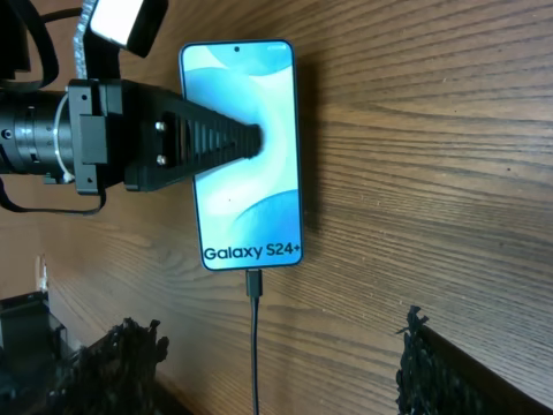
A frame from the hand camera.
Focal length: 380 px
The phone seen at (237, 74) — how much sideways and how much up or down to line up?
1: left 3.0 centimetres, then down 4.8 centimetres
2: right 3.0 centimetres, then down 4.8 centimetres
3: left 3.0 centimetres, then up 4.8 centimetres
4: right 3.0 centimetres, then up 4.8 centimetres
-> 3
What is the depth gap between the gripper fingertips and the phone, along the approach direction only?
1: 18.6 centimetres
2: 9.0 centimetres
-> 1
